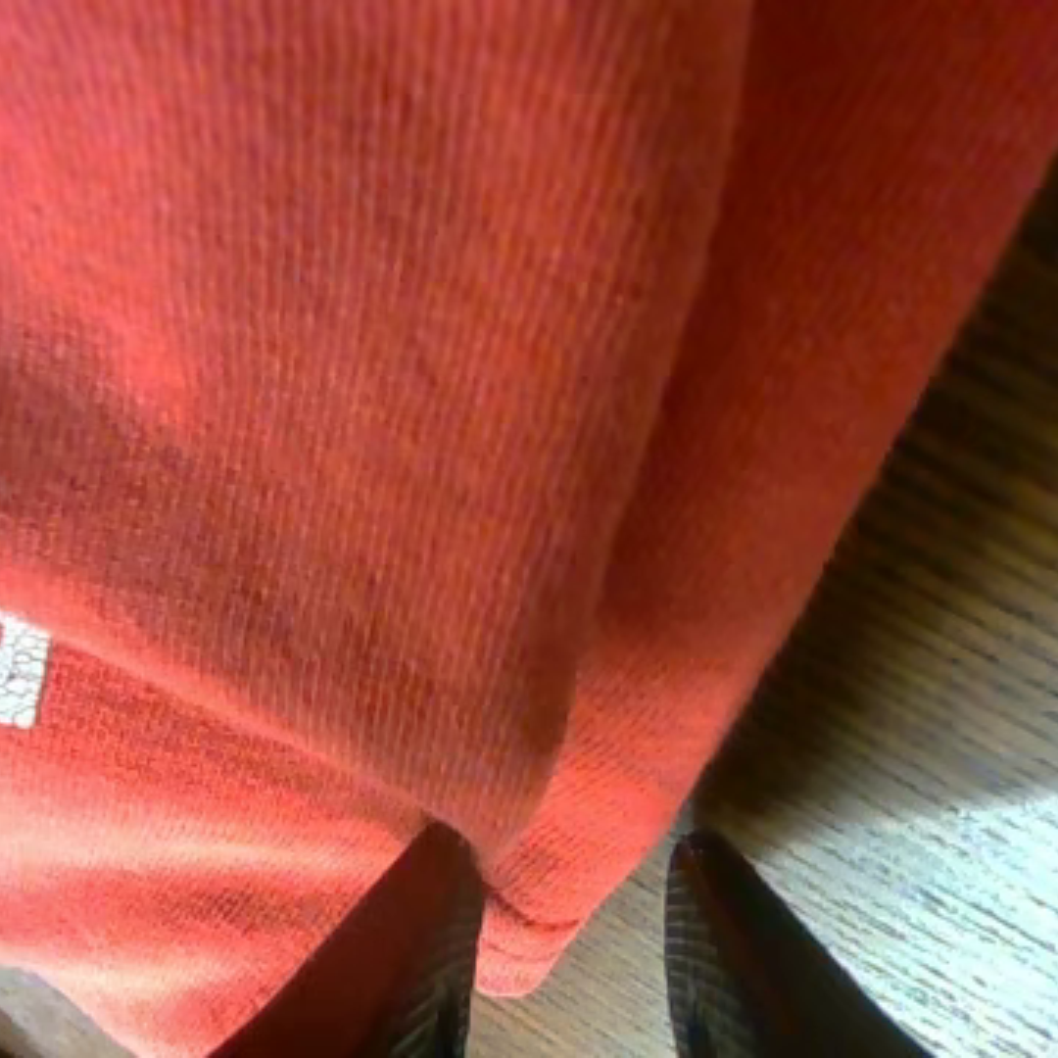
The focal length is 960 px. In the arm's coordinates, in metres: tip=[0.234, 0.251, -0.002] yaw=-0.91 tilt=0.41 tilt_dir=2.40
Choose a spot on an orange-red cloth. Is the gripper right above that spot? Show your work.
Orange-red cloth: pixel (318, 354)
Where the gripper would land: (565, 875)
Gap right in the image ≈ -0.016 m
Gap up in the image ≈ 0.054 m
Image right, in the arm's axes = (cos(yaw), sin(yaw)) = (cos(-0.91), sin(-0.91)) = (0.614, -0.790)
Image up, in the arm's axes = (-sin(yaw), cos(yaw)) = (0.790, 0.614)
Move = gap right · image right + gap up · image up = -0.016 · (0.614, -0.790) + 0.054 · (0.790, 0.614) = (0.033, 0.046) m
Target = tip + move = (0.234, 0.251) + (0.033, 0.046) = (0.267, 0.297) m
Distance to move = √(0.033² + 0.046²) = 0.057 m
Lined up (within 0.02 m)? 0.057 ≥ 0.02, so no
